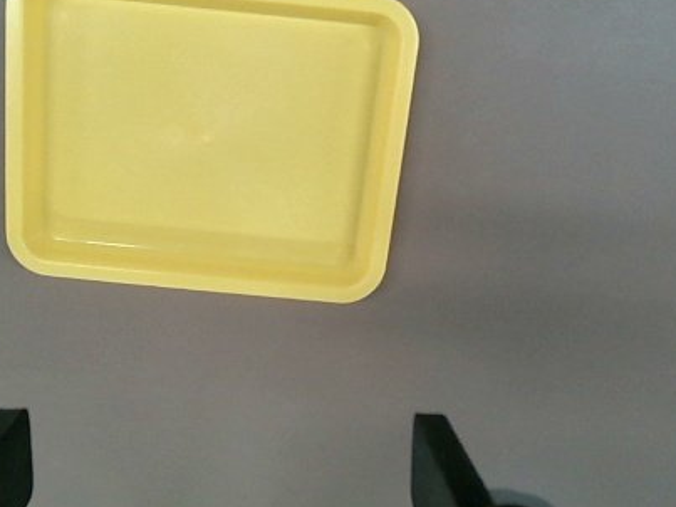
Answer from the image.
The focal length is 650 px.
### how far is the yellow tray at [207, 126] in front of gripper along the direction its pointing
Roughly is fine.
42cm ahead.

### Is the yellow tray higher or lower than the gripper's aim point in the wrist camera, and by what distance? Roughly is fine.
Around 7cm up, I think.

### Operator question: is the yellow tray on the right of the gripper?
no

